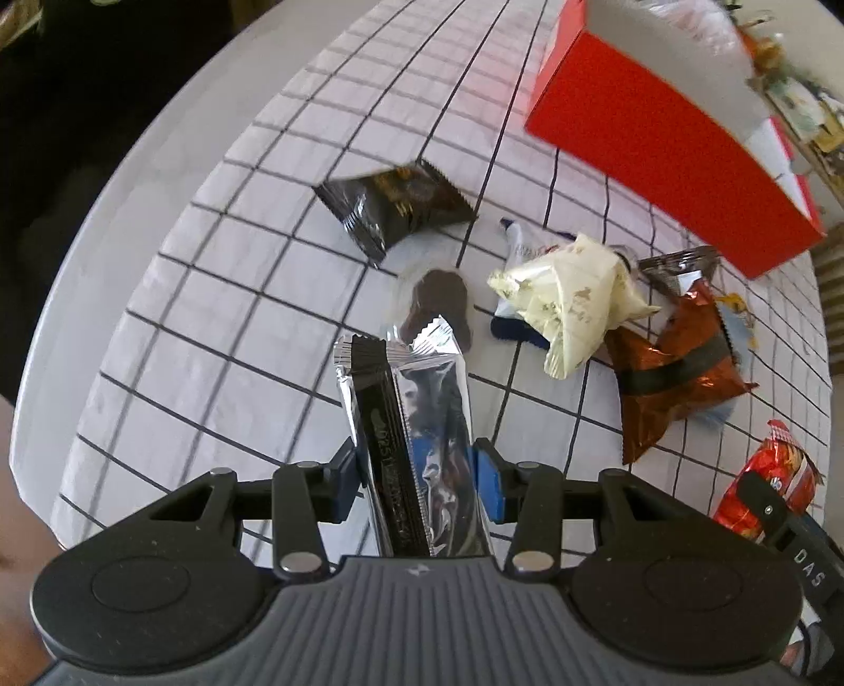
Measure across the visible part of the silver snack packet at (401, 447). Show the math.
Physical size ≈ 4.0 cm
Endpoints: (359, 456), (472, 434)
Size in the image = √((472 − 359)² + (456 − 434)²) = 115 px
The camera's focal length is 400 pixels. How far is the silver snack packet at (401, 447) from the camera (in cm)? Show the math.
Depth = focal length × physical size / size in the image = 400 × 4.0 / 115 = 13.9 cm
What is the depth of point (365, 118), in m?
0.238
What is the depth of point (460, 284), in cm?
20.8
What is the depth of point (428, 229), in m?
0.222
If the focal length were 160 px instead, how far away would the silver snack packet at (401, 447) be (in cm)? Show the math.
Depth = focal length × physical size / size in the image = 160 × 4.0 / 115 = 5.6 cm
